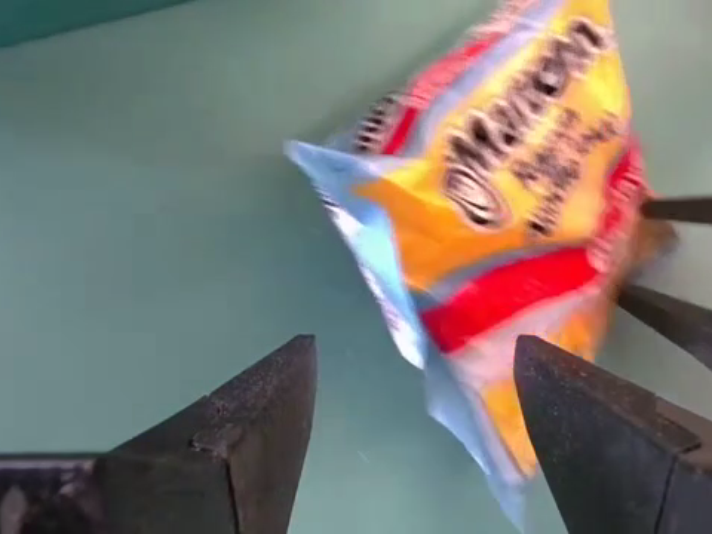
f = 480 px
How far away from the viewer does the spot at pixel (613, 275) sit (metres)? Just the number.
0.167
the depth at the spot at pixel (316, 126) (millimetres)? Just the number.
157
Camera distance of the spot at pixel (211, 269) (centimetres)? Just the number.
14.5
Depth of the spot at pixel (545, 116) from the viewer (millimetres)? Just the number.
144
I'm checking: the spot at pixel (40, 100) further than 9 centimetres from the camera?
Yes
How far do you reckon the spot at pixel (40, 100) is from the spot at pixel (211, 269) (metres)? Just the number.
0.063
